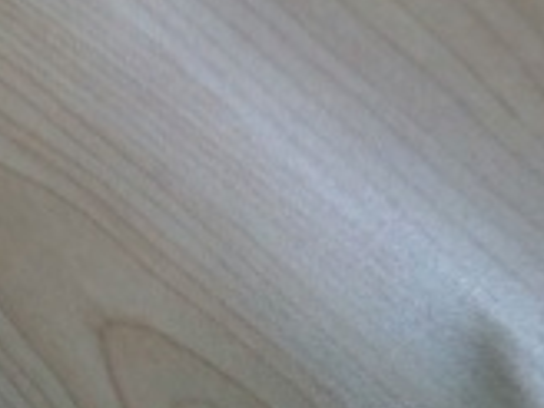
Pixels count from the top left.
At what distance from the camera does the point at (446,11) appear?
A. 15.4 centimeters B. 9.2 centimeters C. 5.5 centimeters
A

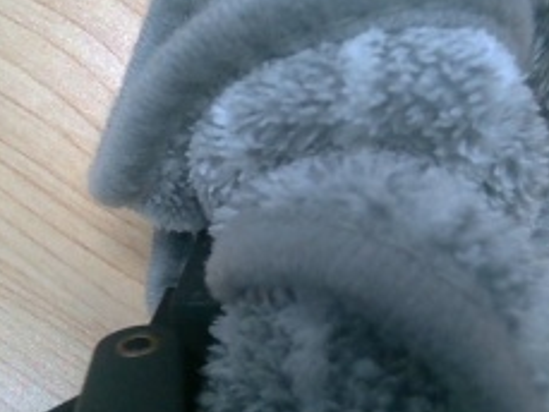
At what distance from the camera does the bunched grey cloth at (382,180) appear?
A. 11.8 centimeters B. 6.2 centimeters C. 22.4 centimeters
B

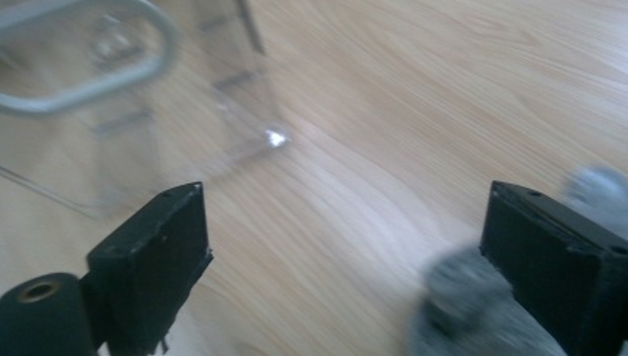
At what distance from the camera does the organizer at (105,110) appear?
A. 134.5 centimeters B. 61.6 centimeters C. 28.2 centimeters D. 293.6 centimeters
C

